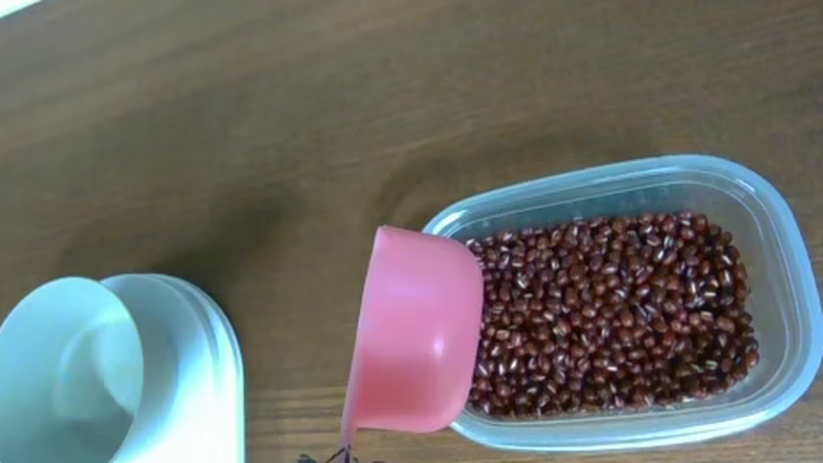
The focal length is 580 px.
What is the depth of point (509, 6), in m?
0.37
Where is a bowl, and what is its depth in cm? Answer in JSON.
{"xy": [698, 182], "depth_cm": 24.6}
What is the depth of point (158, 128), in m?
0.45
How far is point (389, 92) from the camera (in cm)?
38.9
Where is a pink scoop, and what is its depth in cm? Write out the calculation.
Position in the image: (422, 292)
Endpoints: (402, 430), (433, 237)
Apparent size = √((433 - 402)² + (430 - 237)²) = 195 px
Actual size ≈ 3.9 cm
Distance = focal length · actual size / apparent size = 580 · 3.9 / 195 = 11.6 cm
